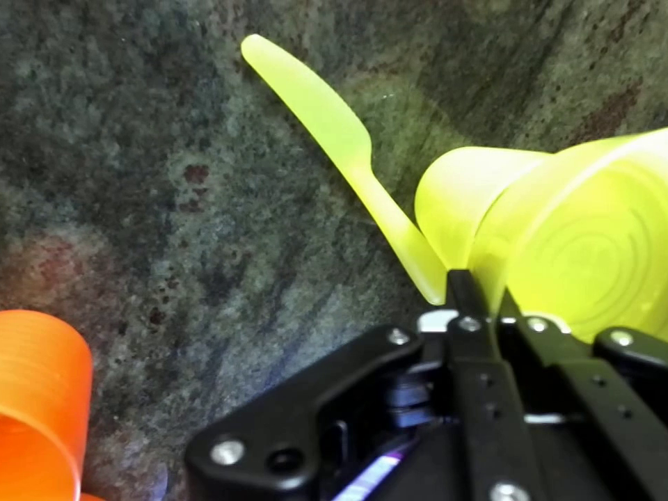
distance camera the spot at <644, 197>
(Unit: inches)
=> 7.0 inches
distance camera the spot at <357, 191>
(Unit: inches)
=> 10.2 inches
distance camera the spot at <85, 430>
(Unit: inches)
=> 8.4 inches
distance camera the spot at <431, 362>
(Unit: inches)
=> 4.7 inches
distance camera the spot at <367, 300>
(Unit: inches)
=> 11.3 inches
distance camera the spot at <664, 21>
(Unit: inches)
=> 10.5 inches
